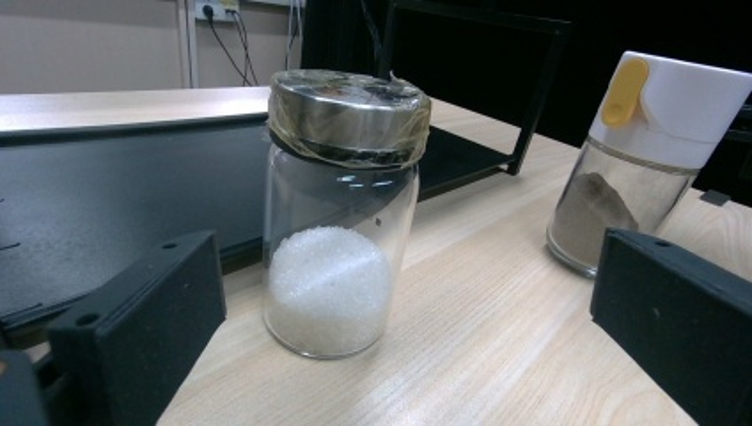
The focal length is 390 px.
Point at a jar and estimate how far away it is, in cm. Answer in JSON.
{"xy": [348, 119], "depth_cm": 9.8}
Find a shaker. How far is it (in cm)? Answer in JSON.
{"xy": [673, 102], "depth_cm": 15.8}
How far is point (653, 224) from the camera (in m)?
0.19
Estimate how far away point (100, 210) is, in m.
0.19
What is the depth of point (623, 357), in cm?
16.1
